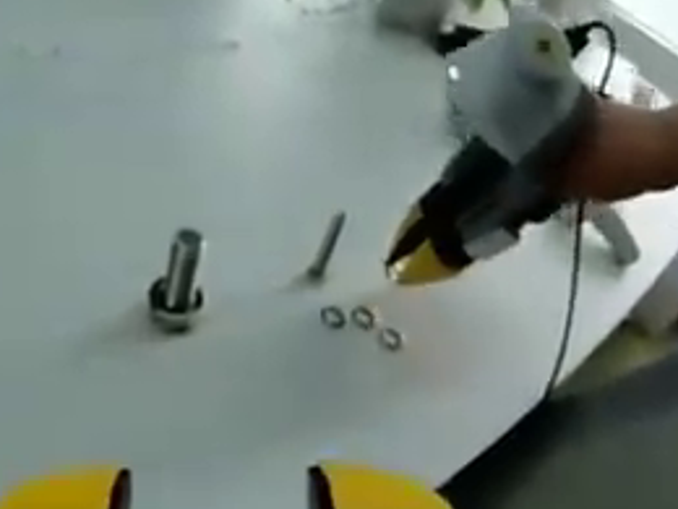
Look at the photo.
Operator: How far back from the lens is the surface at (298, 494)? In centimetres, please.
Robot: Roughly 28.3 centimetres
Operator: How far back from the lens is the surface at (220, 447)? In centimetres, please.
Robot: Roughly 28.7 centimetres
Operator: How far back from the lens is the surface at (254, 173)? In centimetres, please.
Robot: Roughly 48.5 centimetres
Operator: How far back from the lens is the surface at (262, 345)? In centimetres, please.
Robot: Roughly 34.9 centimetres
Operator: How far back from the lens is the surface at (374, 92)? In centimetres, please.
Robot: Roughly 71.3 centimetres
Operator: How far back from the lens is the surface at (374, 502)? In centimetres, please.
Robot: Roughly 9.5 centimetres
